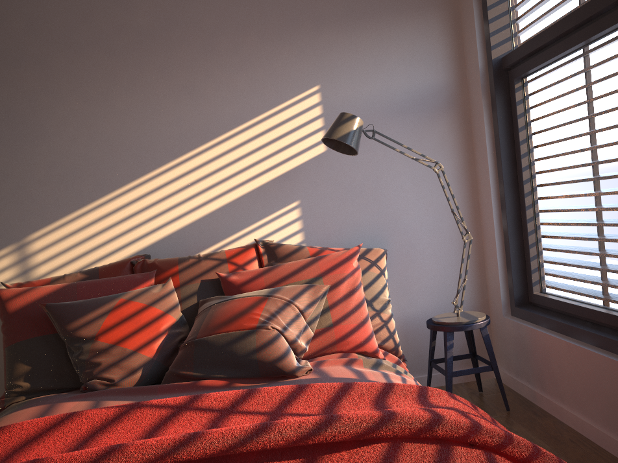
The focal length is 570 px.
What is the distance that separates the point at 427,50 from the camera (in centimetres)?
342

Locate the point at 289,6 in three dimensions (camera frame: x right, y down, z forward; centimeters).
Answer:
(-11, -127, 333)

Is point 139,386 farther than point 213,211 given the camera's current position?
No

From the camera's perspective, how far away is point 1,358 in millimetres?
3212

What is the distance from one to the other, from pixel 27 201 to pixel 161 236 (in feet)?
2.47

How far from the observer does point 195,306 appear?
2846 mm

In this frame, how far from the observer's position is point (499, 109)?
3.21m

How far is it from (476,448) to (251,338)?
107 centimetres

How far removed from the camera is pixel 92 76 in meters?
3.23

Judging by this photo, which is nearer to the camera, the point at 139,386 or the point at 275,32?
the point at 139,386

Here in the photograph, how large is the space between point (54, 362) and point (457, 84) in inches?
104

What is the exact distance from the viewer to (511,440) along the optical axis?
142 cm

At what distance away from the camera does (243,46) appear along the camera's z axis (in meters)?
3.31

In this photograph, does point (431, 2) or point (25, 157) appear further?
point (431, 2)

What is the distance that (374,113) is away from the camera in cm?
339

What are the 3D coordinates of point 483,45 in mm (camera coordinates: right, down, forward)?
(975, -1034, 3254)

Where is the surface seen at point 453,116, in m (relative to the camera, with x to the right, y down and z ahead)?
(0.86, -0.68, 3.44)

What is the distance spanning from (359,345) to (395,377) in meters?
0.31

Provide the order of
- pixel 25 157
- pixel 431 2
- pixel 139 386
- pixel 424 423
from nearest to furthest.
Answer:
pixel 424 423
pixel 139 386
pixel 25 157
pixel 431 2

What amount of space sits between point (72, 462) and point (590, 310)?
2279mm

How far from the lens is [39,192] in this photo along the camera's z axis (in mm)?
3217

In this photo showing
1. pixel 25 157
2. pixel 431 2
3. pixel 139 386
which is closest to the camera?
pixel 139 386

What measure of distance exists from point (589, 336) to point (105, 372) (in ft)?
6.87
